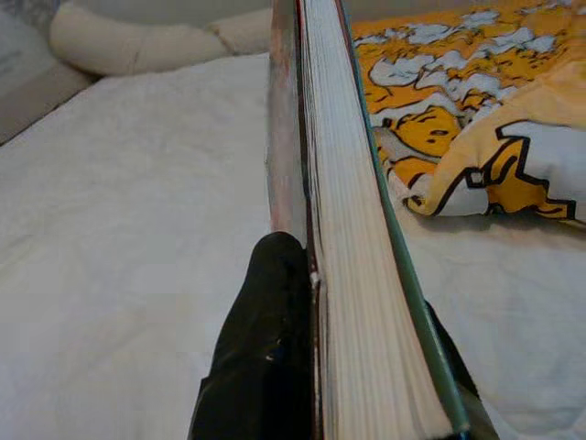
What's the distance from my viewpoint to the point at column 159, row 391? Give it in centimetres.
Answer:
28.5 centimetres.
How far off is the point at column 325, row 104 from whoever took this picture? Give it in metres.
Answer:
0.100 metres.
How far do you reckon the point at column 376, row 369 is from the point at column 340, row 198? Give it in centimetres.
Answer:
3.5 centimetres.
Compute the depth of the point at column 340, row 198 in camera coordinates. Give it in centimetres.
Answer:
8.1 centimetres.
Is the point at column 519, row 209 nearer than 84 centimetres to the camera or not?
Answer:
Yes.
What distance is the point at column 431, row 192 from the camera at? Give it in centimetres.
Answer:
35.9 centimetres.
